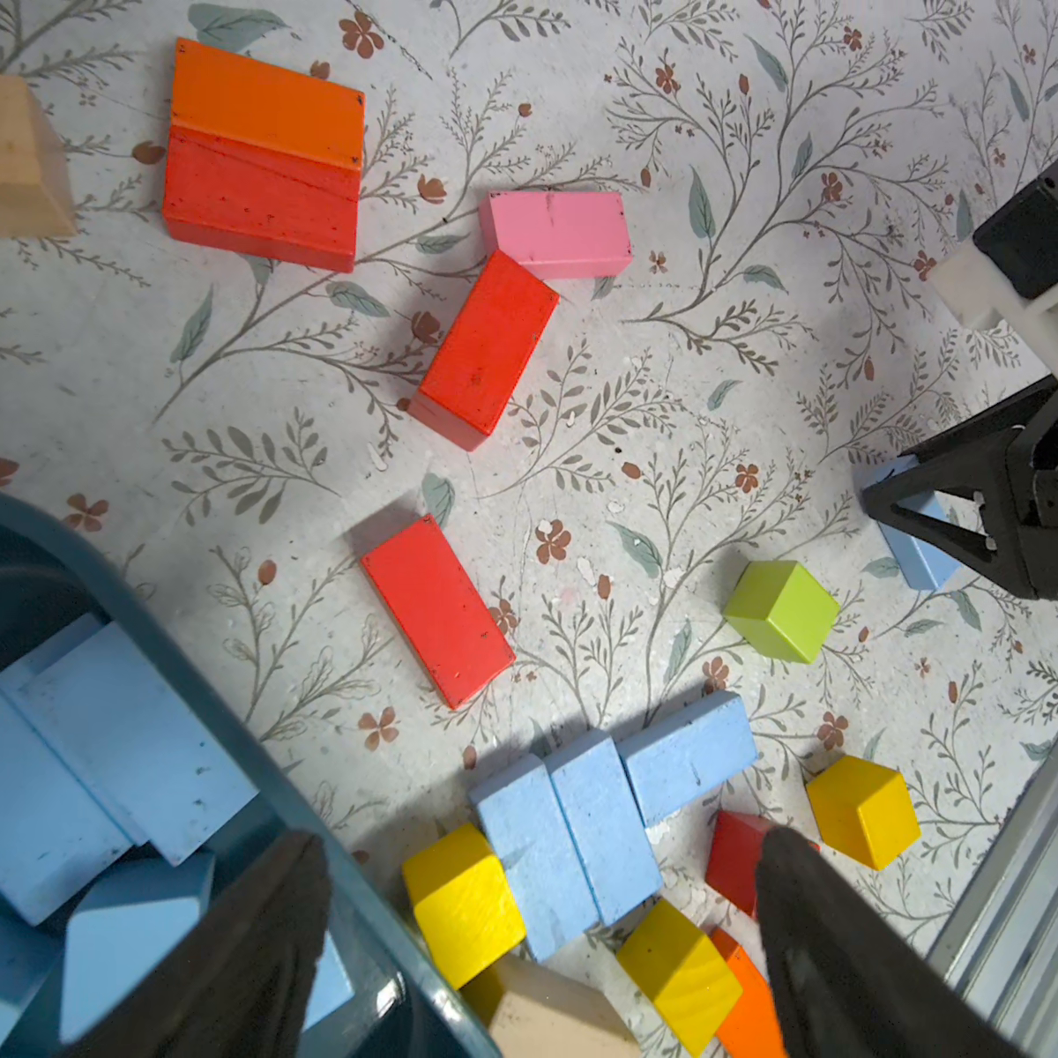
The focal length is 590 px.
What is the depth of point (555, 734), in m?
0.229
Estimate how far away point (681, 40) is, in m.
0.277
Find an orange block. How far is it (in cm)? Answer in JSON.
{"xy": [267, 102], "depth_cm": 19.7}
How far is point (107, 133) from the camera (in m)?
0.192
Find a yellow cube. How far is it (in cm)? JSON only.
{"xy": [465, 902], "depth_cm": 19.2}
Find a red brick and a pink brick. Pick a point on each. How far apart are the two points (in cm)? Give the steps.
Red brick: pixel (436, 609), depth ≈ 20.4 cm
Pink brick: pixel (556, 234), depth ≈ 23.1 cm
Offset across the image ≈ 13.9 cm
Depth offset = 23.1 - 20.4 = 2.7 cm
Distance = sqrt(offset across the image^2 + depth offset^2) = sqrt(13.9^2 + 2.7^2) = 14.2 cm
